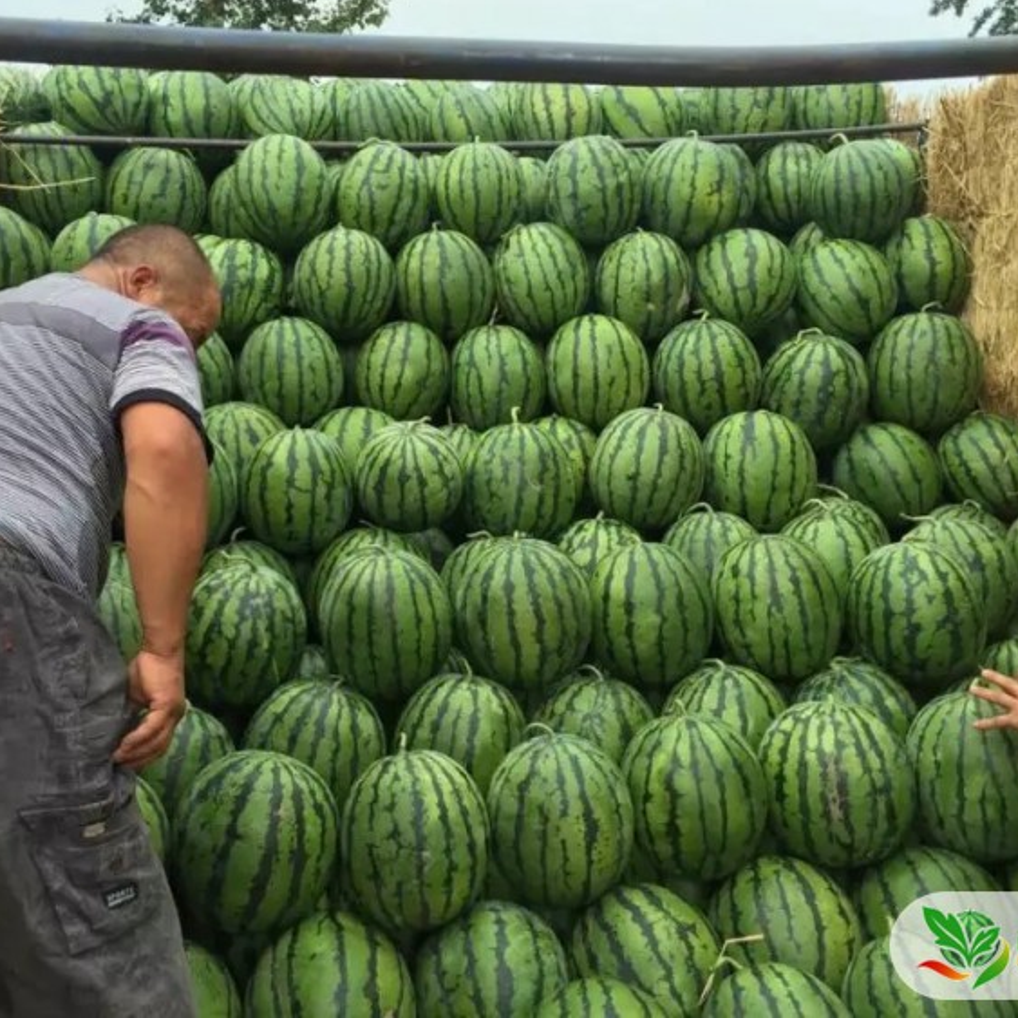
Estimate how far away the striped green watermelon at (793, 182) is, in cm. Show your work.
Endpoints: (803, 141), (782, 235)
Physical span ≈ 35.1 cm
Span in pixels = √((803 - 782)² + (235 - 141)²) = 96 px
Focal length ≈ 1330 px
Distance from the camera = focal length · physical span / span in pixels = 1330 · 35.1 / 96 = 486.3 cm
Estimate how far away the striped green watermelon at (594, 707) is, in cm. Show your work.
Endpoints: (555, 688), (636, 734)
Physical span ≈ 24.5 cm
Span in pixels = √((636 - 555)² + (734 - 688)²) = 93 px
Distance from the camera = focal length · physical span / span in pixels = 1330 · 24.5 / 93 = 350.4 cm
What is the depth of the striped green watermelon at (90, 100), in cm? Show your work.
Endpoints: (46, 97), (148, 101)
Physical span ≈ 36.1 cm
Span in pixels = √((148 - 46)² + (101 - 97)²) = 102 px
Distance from the camera = focal length · physical span / span in pixels = 1330 · 36.1 / 102 = 470.7 cm
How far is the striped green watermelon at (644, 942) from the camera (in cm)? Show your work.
Endpoints: (579, 916), (708, 975)
Physical span ≈ 31.6 cm
Span in pixels = √((708 - 579)² + (975 - 916)²) = 142 px
Distance from the camera = focal length · physical span / span in pixels = 1330 · 31.6 / 142 = 296.0 cm
